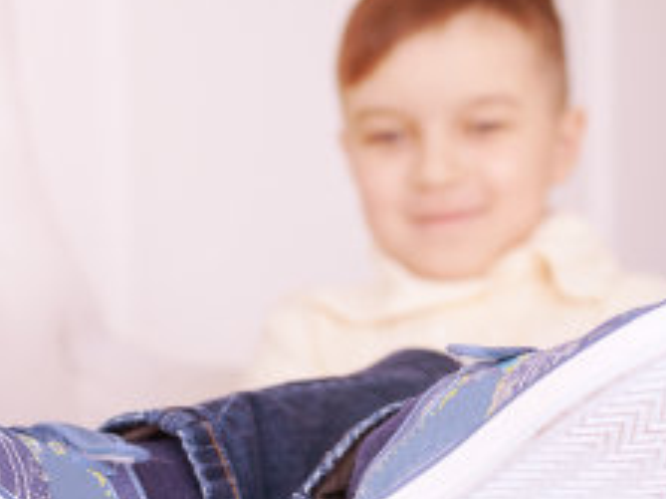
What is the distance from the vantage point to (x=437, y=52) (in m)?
1.25

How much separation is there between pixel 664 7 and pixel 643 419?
2.17 metres

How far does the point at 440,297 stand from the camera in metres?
1.34

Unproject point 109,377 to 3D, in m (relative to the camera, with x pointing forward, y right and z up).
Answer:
(1.29, -0.17, -0.10)

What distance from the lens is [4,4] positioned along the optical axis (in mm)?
1343

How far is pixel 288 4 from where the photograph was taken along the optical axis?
2.12 m

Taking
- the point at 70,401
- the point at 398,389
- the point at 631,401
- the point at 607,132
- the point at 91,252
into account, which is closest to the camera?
the point at 631,401

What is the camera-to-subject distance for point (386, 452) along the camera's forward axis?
0.73 metres

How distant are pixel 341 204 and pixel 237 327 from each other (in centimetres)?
24

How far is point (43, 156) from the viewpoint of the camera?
1.87m

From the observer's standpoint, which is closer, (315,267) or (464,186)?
(464,186)

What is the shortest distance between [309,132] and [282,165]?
59 mm

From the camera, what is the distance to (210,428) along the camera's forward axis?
0.86m

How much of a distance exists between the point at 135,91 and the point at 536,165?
735 millimetres

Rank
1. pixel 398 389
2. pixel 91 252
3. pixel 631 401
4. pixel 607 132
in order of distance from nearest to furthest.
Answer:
1. pixel 631 401
2. pixel 398 389
3. pixel 91 252
4. pixel 607 132

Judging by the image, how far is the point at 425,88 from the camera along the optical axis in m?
1.26

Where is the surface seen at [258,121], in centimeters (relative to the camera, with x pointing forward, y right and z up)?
(209, -9, 16)

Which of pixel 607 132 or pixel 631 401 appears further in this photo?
pixel 607 132

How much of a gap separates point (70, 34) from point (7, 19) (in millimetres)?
549

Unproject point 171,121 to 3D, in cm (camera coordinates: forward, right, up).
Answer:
(199, -19, 15)

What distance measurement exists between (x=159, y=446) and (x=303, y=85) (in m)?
1.33

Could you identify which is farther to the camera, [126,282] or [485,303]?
[126,282]

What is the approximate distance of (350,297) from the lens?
4.61 feet
